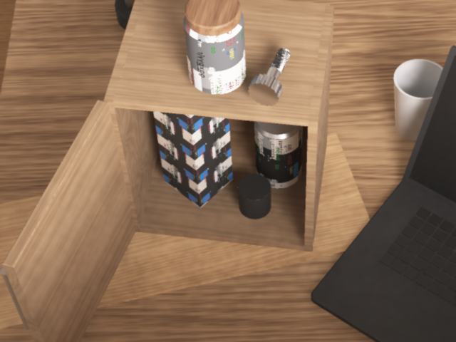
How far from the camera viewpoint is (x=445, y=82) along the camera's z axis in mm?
1359

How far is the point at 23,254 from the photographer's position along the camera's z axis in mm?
1086

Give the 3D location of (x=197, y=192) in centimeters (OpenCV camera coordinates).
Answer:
(-4.2, 3.0, 140.9)

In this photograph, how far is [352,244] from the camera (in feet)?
4.57

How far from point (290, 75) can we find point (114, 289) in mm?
394

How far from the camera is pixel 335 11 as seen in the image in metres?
1.68

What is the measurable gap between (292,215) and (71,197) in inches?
14.63

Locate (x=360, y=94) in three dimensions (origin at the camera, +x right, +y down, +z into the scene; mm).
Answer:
(207, -120, 1572)

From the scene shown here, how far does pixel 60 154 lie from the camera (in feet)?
5.01

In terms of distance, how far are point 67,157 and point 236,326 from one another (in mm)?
347

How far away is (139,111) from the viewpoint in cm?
134.8

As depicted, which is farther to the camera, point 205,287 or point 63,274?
point 205,287

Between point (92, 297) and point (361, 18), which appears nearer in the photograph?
point (92, 297)

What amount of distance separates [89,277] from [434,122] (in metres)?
0.52

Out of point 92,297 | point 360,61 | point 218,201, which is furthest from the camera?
point 360,61

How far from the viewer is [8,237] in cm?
143.6

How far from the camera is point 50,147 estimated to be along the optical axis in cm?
153.6
